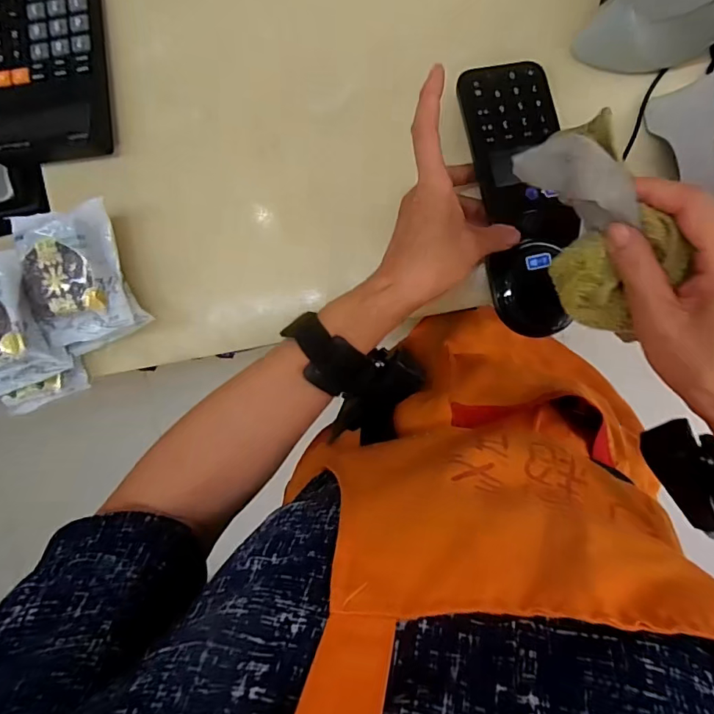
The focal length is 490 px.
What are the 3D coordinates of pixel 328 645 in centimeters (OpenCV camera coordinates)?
(-0.8, 9.8, 17.6)

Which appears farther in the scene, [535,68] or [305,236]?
[305,236]

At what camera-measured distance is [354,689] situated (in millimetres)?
162

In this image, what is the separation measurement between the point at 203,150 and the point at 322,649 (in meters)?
0.437

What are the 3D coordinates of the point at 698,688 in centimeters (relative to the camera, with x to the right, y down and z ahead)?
(11.5, 11.0, 16.0)

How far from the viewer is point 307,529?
9.15 inches

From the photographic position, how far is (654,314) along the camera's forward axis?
242mm

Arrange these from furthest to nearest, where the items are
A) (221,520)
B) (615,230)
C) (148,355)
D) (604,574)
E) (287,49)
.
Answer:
(148,355) > (287,49) > (221,520) > (615,230) > (604,574)

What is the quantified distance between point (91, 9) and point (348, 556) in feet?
1.719

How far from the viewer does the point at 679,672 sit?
164 mm

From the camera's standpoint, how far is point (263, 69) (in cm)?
45.1

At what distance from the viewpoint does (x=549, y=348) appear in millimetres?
655

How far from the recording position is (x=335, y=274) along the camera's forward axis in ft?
1.513

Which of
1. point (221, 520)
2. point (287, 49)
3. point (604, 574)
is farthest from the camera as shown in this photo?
point (287, 49)

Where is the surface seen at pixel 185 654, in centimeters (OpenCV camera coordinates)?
(-5.5, 9.7, 17.5)

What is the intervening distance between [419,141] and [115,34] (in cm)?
33.7

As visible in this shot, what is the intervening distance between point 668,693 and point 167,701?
0.160m

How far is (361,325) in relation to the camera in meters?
0.314

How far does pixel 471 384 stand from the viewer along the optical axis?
443 millimetres

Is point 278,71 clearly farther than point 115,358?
No

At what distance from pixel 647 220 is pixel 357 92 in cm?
29.5

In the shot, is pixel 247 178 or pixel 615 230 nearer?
pixel 615 230

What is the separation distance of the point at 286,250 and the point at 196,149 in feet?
0.421
